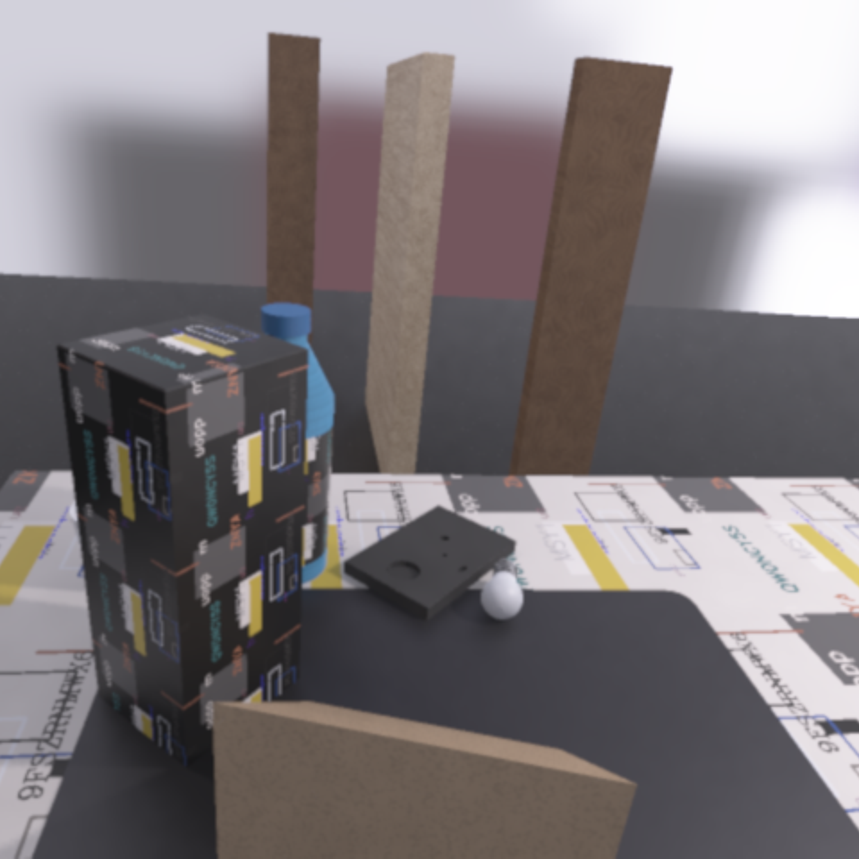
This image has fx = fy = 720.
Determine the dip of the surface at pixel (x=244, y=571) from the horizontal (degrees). 90
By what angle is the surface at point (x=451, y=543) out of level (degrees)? 2
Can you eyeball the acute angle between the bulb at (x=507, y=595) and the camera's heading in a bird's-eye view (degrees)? 7
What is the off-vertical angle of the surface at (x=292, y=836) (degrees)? 0
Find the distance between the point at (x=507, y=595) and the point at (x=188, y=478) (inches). 10
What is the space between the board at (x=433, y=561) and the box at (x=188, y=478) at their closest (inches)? 4
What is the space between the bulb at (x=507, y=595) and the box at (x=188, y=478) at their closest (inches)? 5
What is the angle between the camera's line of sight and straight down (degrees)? 66
